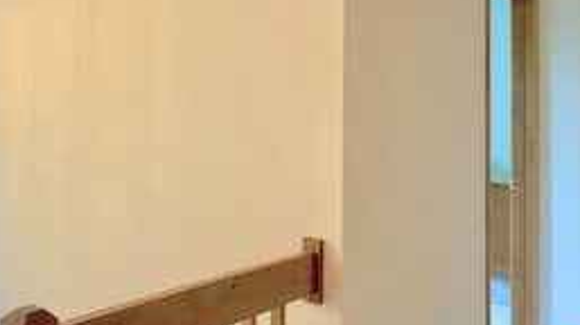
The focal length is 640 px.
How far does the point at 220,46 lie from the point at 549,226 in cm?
235

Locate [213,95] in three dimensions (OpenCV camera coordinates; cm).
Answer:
(-30, -25, 237)

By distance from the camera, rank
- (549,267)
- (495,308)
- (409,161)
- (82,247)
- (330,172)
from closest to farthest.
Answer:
(330,172), (409,161), (82,247), (549,267), (495,308)

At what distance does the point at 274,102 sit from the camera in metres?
2.20

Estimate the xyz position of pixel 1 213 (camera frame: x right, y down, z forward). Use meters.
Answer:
(-1.61, 0.28, 3.40)

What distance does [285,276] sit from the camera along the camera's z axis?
1.94m

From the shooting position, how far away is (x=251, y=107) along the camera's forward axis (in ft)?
7.42

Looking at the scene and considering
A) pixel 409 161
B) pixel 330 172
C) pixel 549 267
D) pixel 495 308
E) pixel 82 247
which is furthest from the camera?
pixel 495 308

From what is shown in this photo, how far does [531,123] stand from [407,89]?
1.61 meters

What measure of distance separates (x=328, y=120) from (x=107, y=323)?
98cm

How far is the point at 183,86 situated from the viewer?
2458 millimetres

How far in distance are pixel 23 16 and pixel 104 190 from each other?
3.65 feet

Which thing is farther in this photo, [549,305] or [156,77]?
[549,305]

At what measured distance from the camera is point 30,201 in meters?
3.24

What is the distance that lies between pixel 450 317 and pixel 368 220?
0.86m

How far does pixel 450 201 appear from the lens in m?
2.79

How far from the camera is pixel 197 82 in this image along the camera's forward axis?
2.41 metres

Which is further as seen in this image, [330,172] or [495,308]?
[495,308]

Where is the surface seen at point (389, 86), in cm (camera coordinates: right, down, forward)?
(33, -27, 229)

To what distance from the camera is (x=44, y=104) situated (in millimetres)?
3109

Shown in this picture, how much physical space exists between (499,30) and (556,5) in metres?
0.93

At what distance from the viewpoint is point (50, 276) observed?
3.16 m

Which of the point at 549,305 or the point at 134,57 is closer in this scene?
the point at 134,57
